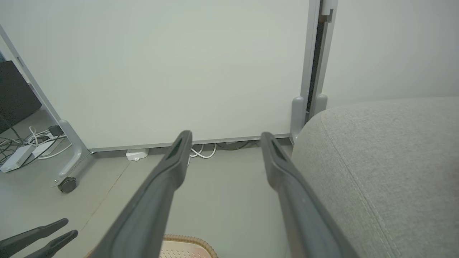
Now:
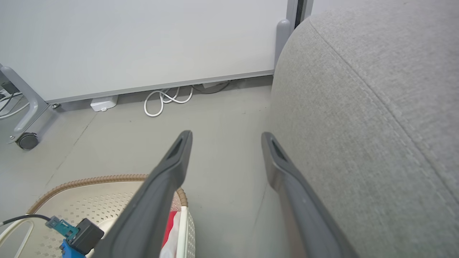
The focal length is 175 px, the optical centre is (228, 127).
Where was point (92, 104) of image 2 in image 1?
[127, 154]
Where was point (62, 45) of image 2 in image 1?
[115, 108]
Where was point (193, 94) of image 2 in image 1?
[217, 150]
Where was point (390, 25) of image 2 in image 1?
[380, 144]
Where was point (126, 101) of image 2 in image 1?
[156, 152]
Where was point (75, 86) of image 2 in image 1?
[117, 139]
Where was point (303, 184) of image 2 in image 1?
on the gripper
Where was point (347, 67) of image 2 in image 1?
[349, 177]
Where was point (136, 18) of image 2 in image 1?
[179, 93]
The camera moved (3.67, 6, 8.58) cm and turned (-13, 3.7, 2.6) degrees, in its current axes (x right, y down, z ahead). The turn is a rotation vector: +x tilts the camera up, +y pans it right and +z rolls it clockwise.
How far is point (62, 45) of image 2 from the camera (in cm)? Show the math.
Same point in image 1: (115, 108)
Lens distortion: too large to triangulate
Depth by eye ~ 52.5 cm
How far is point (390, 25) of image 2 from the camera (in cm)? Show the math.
Same point in image 1: (380, 144)
Lens distortion: too large to triangulate
Depth by eye ~ 16.2 cm
